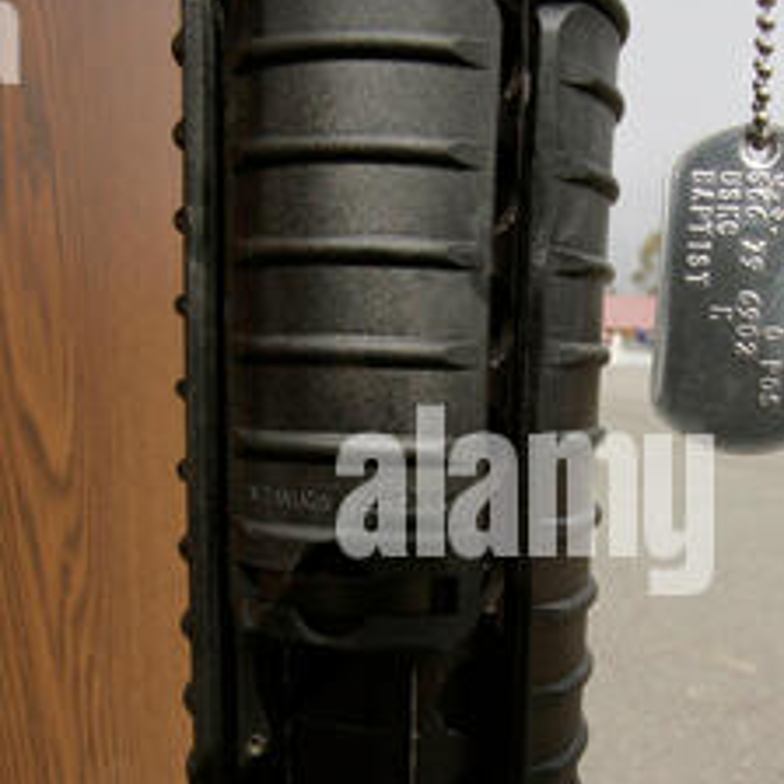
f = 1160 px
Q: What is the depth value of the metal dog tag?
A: The depth is 17.8 cm.
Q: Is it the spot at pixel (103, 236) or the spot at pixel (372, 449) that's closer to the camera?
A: The spot at pixel (372, 449).
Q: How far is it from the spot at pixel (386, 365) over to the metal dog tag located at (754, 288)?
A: Roughly 6.4 cm in a straight line.
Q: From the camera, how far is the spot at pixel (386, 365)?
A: It's 14.5 cm away.
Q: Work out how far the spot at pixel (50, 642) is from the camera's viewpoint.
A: It's 22.8 cm away.
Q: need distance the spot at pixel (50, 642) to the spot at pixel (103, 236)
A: ~8.0 cm
